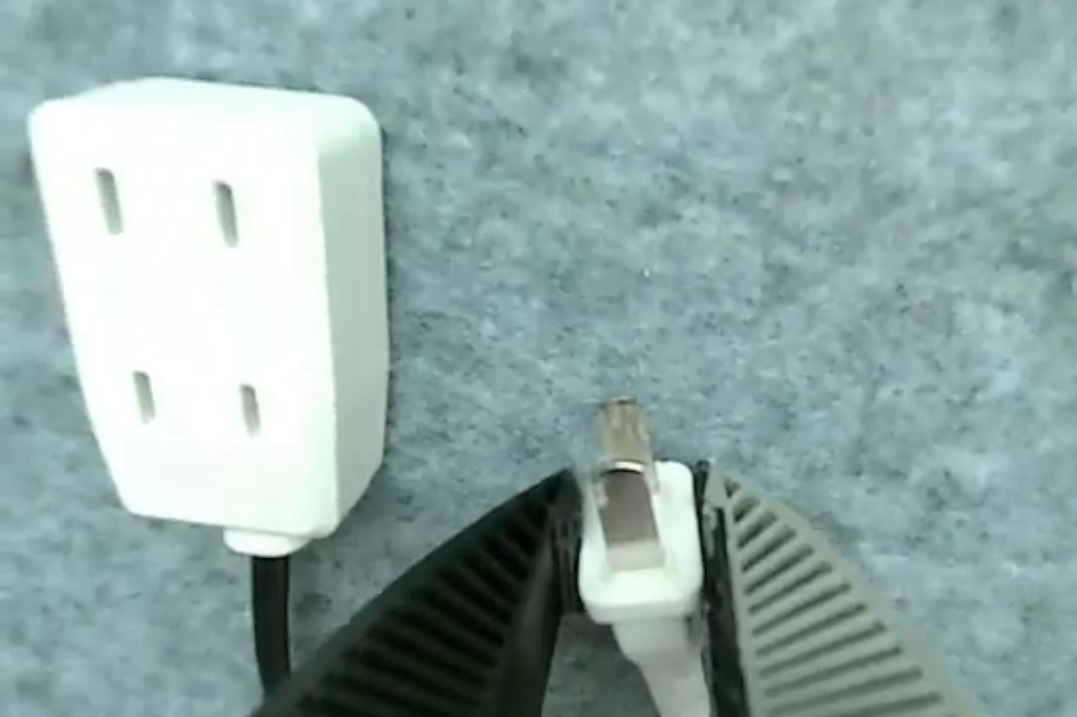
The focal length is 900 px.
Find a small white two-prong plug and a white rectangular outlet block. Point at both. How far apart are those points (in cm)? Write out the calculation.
Small white two-prong plug: at (638, 562), depth ≈ 11.2 cm
White rectangular outlet block: at (210, 303), depth ≈ 9.5 cm
Offset in the image plane ≈ 5.5 cm
Depth offset = 11.2 - 9.5 = 1.7 cm
Straight-line distance = √(offset in the image plane² + depth offset²) = √(5.5² + 1.7²) = 5.8 cm
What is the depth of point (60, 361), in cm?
11.9
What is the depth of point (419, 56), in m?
0.100
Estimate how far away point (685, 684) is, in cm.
12.8
